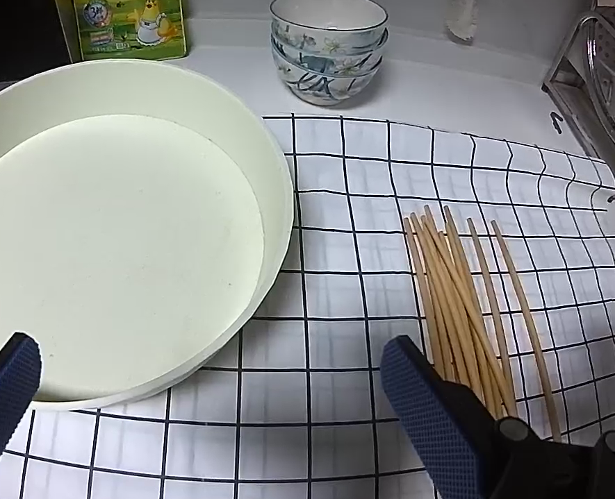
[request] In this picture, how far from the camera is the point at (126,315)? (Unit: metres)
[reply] Maybe 0.261 m.
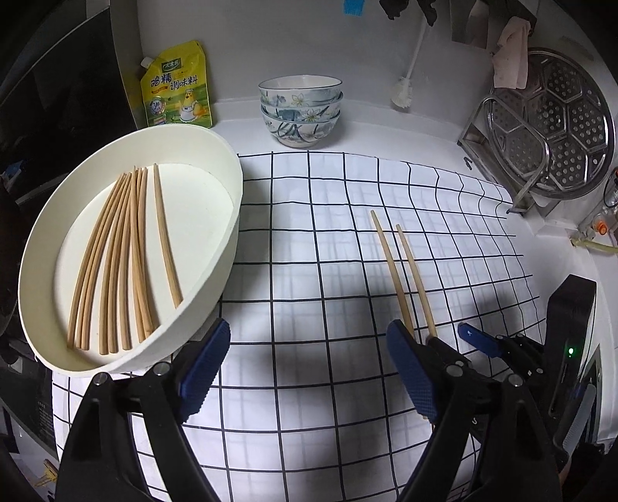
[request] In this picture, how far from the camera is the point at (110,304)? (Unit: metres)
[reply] Maybe 0.160 m.
